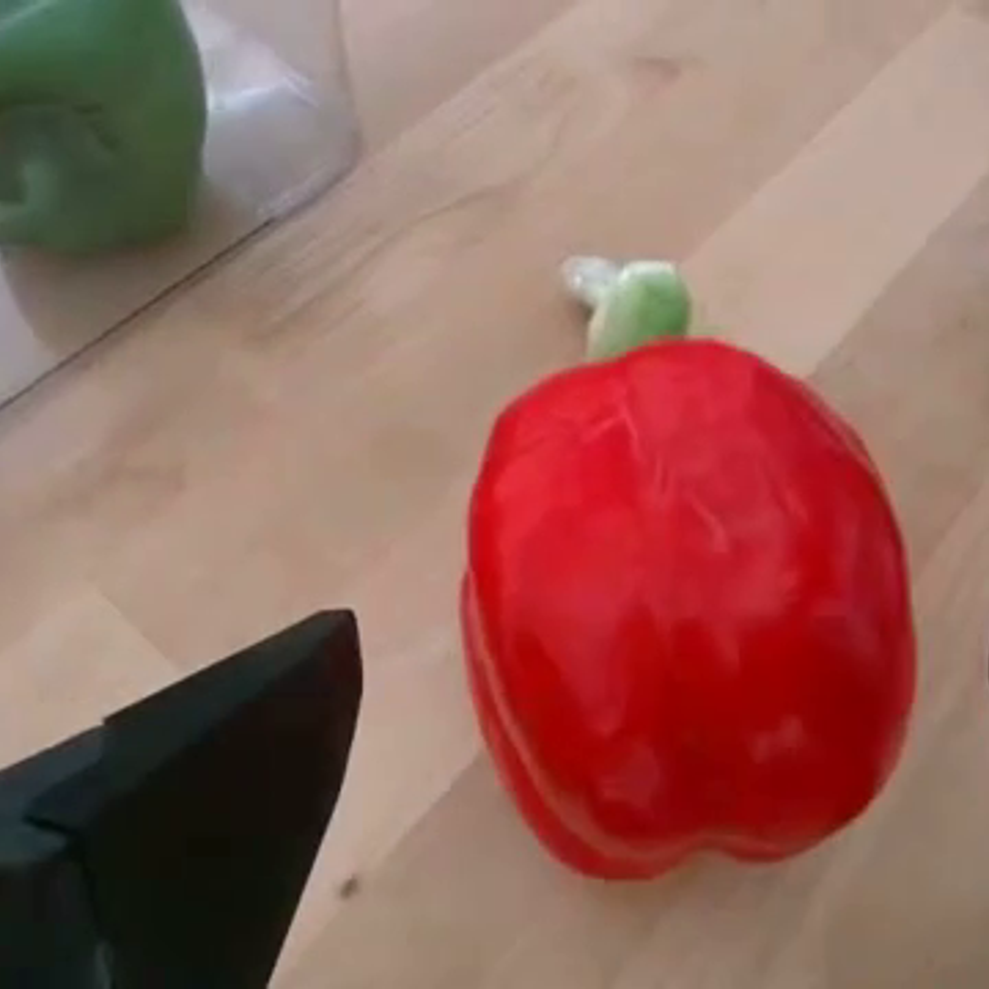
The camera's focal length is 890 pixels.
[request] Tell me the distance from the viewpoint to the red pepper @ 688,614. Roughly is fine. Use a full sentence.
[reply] The depth at the red pepper @ 688,614 is 5 inches.
